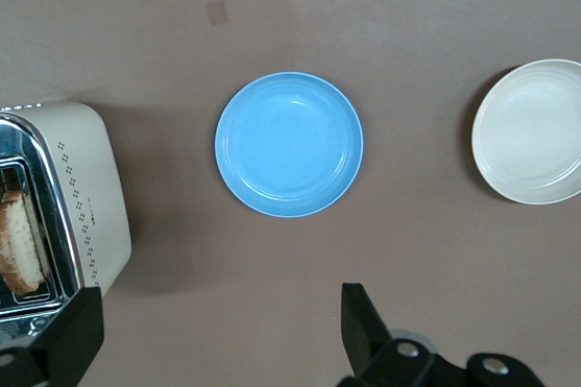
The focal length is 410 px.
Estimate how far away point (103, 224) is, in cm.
47.8
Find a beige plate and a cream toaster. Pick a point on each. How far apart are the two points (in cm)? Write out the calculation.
Beige plate: at (534, 130), depth: about 54.3 cm
Cream toaster: at (86, 189), depth: about 44.9 cm
Difference in the image plane: about 57.3 cm
Depth difference = 54.3 - 44.9 = 9.4 cm
Distance = sqrt(difference in the image plane^2 + depth difference^2) = sqrt(57.3^2 + 9.4^2) = 58.1 cm
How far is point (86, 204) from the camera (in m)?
0.44
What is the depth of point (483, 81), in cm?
55.2
